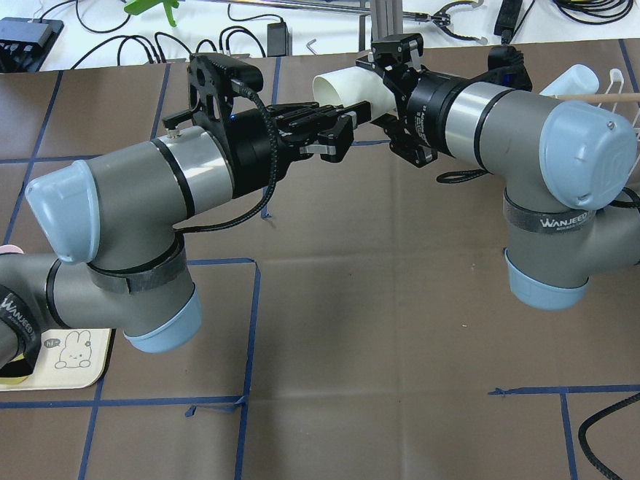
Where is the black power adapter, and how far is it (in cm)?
(279, 36), 121.7 cm
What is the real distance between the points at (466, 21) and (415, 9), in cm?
12.8
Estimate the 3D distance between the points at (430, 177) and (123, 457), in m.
0.683
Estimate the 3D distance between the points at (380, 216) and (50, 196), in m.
0.587
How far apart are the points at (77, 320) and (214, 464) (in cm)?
38.1
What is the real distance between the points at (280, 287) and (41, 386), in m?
0.405
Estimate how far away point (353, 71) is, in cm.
57.6
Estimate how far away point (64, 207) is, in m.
0.386
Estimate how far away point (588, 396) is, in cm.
77.2
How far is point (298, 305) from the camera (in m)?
0.857
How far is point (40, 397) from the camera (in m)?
0.814
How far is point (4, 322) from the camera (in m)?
0.428
